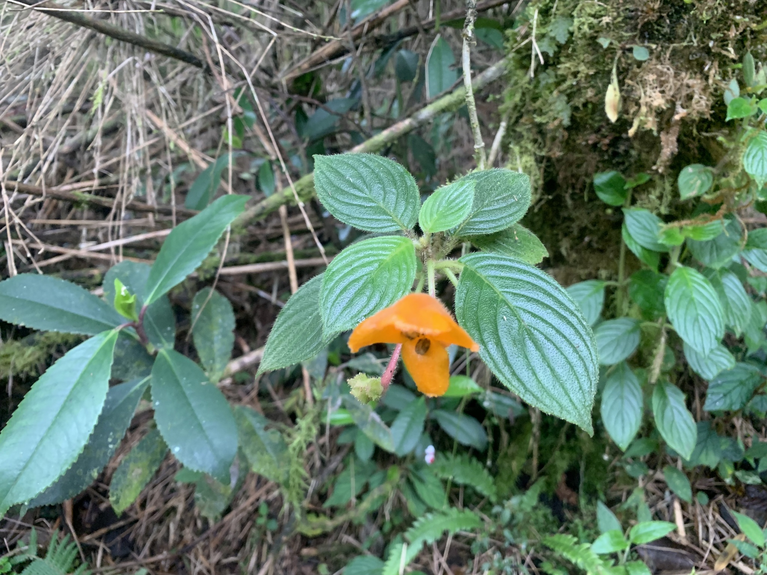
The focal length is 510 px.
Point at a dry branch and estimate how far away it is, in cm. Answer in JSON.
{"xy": [379, 142], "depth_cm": 38.4}
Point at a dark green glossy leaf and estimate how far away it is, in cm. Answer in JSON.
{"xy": [193, 416], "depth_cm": 29.5}
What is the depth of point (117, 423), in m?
0.312
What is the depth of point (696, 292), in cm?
27.9
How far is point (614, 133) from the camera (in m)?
0.319
